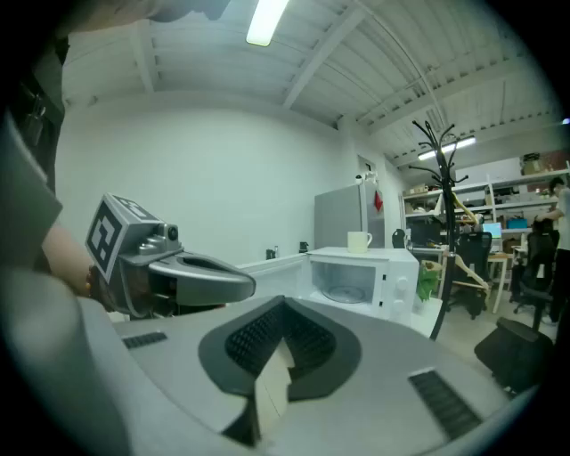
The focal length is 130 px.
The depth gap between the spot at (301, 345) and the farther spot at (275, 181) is one hundred nineteen centimetres.
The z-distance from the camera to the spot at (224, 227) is one hundred five centimetres.
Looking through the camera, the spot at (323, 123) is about one hundred seventy centimetres away.
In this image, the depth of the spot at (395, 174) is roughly two hundred sixty-eight centimetres.
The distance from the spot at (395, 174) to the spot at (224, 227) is three hundred eighty-nine centimetres.
